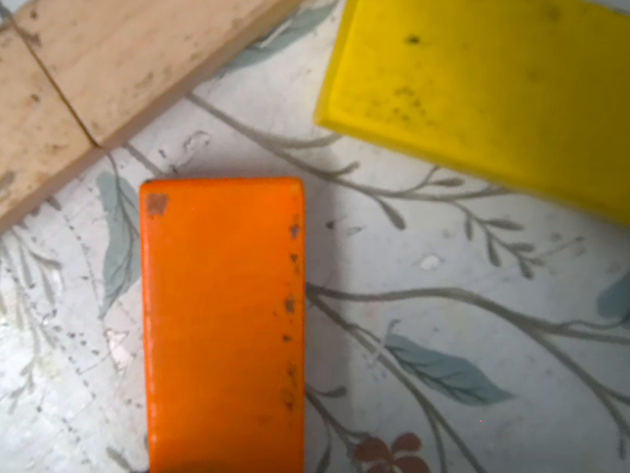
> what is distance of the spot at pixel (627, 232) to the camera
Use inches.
4.3 inches
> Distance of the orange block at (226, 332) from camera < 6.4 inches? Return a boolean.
true
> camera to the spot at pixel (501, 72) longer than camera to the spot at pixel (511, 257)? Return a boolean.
false
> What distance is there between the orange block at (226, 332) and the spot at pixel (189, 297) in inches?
0.3 inches
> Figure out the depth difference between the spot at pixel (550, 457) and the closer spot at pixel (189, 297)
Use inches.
1.3 inches
